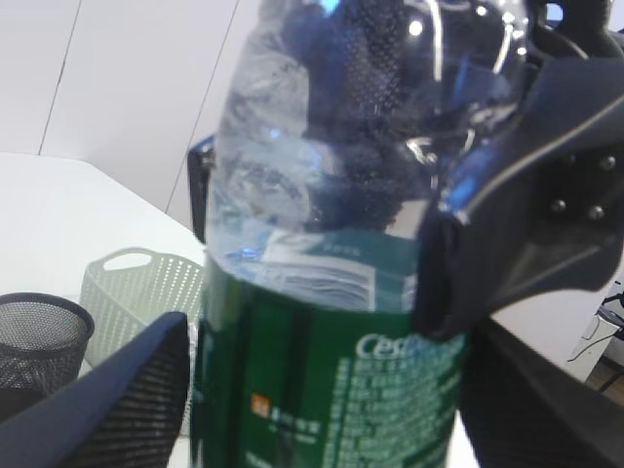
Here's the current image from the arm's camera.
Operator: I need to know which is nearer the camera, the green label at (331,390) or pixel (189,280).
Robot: green label at (331,390)
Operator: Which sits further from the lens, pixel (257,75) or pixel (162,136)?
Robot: pixel (162,136)
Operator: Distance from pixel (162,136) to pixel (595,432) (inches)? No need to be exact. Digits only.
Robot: 45
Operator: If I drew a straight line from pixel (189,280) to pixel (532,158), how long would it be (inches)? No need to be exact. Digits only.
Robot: 21
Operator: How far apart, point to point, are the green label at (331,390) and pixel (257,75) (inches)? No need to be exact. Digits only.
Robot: 2
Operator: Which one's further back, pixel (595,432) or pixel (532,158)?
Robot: pixel (532,158)
